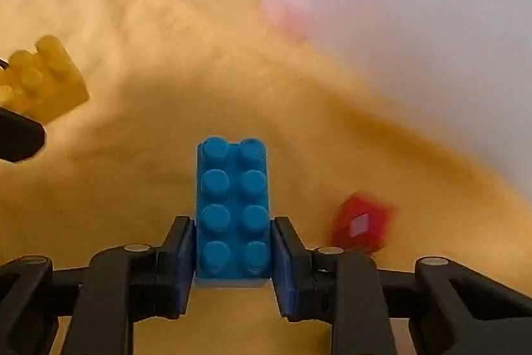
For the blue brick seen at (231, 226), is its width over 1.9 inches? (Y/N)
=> N
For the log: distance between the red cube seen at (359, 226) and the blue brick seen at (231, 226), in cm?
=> 7.8 centimeters
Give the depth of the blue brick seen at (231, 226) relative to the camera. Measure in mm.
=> 136 millimeters
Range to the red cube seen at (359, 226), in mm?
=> 191 millimeters
